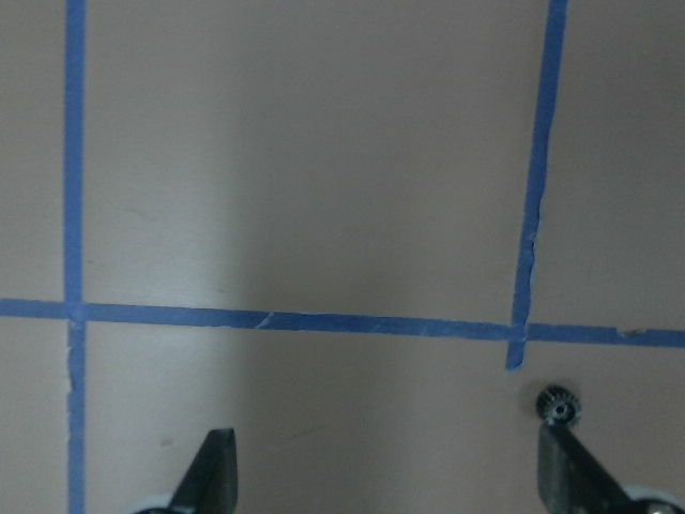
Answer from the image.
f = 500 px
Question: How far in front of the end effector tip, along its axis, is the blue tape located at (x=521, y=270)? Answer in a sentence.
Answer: The fingertips would draw even with the blue tape located at (x=521, y=270) after a forward move of 11.6 cm.

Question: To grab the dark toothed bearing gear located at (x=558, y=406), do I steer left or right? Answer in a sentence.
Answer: To line up with the dark toothed bearing gear located at (x=558, y=406), the gripper must shift right.

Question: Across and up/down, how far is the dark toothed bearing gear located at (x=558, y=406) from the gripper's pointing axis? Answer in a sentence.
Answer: The alignment correction needed for the dark toothed bearing gear located at (x=558, y=406) in the gripper's frame is 10.5 cm right and 3.8 cm down.

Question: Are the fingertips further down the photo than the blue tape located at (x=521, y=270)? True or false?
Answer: True.

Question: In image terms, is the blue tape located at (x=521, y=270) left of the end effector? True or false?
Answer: False

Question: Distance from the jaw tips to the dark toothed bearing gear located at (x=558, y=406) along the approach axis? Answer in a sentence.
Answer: Projected onto the approach axis, the distance from the fingertips to the dark toothed bearing gear located at (x=558, y=406) comes to 11.4 cm.

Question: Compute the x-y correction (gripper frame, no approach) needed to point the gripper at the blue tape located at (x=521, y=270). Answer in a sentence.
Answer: To center the blue tape located at (x=521, y=270) on the tool axis, the gripper moves 8.3 cm right and 3.8 cm up.

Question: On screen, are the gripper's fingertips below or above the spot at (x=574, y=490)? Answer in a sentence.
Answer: In the picture, the gripper's fingertips are above the spot at (x=574, y=490).

